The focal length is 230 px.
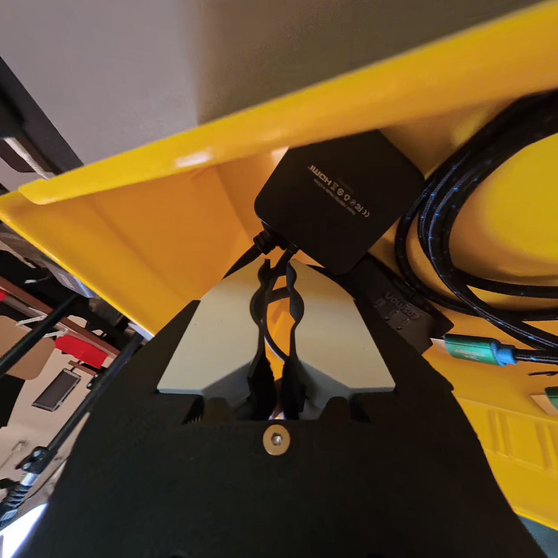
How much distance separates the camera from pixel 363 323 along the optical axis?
8.3cm

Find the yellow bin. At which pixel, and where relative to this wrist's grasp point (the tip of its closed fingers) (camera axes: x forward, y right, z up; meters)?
[157,241], offset (-0.016, -0.066, 0.011)

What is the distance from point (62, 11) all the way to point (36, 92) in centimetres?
7.4

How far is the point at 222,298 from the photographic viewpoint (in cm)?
9.6

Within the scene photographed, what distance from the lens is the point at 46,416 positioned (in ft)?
12.466

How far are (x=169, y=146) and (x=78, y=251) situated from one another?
7.6 centimetres

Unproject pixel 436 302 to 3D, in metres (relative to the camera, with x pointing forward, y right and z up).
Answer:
(0.149, 0.100, -0.015)

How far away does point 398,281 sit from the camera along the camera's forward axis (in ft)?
0.488

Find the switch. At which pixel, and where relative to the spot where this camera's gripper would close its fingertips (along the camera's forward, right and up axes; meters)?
[335,202], offset (-0.034, 0.027, 0.026)

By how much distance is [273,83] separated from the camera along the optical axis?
10.9 centimetres

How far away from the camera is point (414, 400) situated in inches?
2.37

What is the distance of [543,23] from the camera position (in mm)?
31

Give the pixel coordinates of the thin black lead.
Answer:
(279, 265)

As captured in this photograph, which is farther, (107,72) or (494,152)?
(107,72)

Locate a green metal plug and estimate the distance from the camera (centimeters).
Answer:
(471, 350), 14.1 centimeters

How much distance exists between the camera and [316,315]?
0.087 m

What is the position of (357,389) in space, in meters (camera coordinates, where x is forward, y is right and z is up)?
(0.063, 0.021, -0.030)

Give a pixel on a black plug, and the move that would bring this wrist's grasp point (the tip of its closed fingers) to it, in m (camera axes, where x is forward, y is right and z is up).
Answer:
[398,314], offset (0.006, 0.077, -0.032)

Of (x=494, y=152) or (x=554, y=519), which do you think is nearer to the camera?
(x=494, y=152)

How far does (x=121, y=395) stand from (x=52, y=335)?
73.27 inches

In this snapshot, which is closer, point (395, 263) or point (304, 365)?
point (304, 365)

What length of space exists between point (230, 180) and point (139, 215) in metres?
0.062
